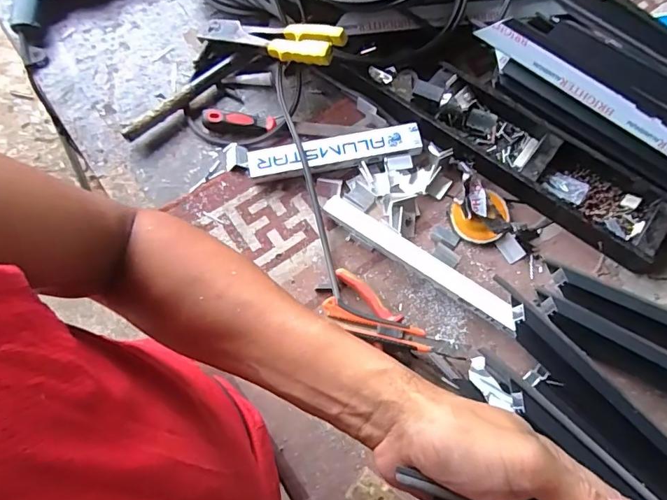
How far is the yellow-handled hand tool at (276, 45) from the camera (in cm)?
70.1
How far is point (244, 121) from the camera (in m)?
0.701
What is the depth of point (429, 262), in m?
0.619
